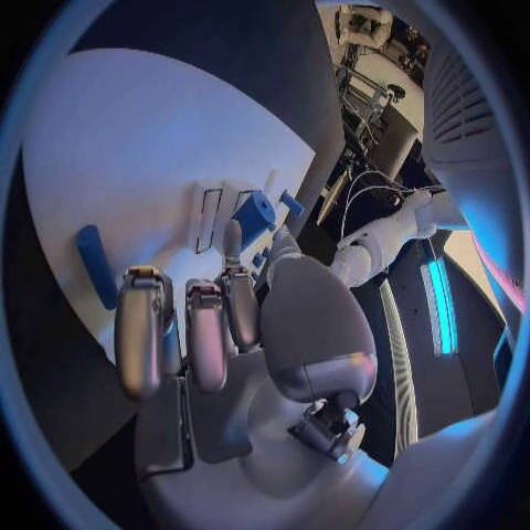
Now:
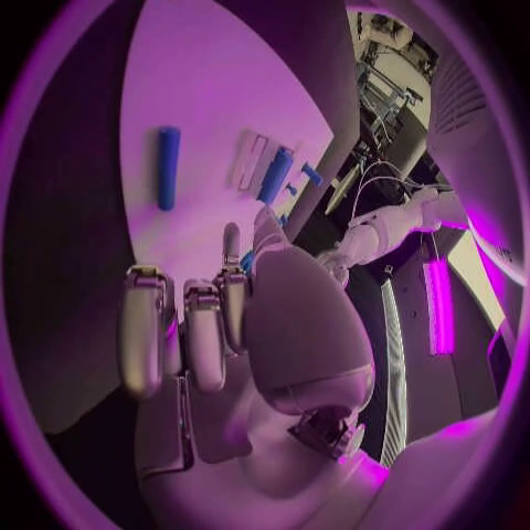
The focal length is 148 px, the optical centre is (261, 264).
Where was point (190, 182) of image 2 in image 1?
[136, 265]
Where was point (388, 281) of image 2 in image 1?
[385, 280]
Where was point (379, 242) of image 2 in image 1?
[371, 261]
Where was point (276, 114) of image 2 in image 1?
[232, 152]
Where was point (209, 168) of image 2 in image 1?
[154, 243]
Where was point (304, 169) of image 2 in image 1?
[282, 199]
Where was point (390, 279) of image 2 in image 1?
[387, 279]
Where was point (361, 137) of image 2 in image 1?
[346, 144]
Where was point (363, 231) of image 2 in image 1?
[354, 253]
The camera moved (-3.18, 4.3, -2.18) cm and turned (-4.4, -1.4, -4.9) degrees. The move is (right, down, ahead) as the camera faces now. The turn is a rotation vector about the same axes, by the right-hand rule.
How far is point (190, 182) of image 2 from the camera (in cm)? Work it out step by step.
In image 1: (136, 265)
Lens distortion: too large to triangulate
Depth ≈ 11.4 cm
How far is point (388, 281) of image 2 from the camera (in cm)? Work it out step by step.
In image 1: (385, 280)
Lens distortion: too large to triangulate
Depth ≈ 253.9 cm
